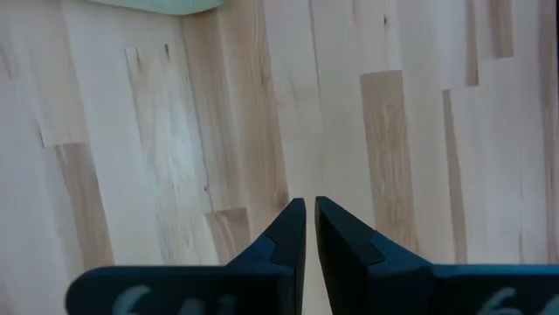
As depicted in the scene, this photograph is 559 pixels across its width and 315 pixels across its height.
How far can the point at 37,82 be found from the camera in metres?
0.245

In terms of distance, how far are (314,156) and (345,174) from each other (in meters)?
0.038

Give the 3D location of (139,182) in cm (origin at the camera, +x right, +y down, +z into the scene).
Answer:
(-13.4, 2.1, 26.4)

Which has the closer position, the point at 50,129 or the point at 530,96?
the point at 50,129

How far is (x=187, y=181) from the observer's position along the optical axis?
27.0 centimetres

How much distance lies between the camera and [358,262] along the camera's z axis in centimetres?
6.0

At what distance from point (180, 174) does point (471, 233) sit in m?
0.321

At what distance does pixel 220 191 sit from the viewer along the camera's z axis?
0.275 metres

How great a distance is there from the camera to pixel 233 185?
10.88 inches

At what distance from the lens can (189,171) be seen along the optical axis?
0.269 m

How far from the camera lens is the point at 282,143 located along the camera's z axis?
0.916 feet

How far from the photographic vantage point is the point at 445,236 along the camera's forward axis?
1.025 ft

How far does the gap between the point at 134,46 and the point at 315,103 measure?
0.574 feet

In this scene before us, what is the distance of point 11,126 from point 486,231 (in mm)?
489

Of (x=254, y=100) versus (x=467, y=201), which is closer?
(x=254, y=100)

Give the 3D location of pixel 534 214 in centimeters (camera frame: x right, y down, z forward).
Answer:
(29.3, 6.3, 32.5)

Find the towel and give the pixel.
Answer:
[166, 4]
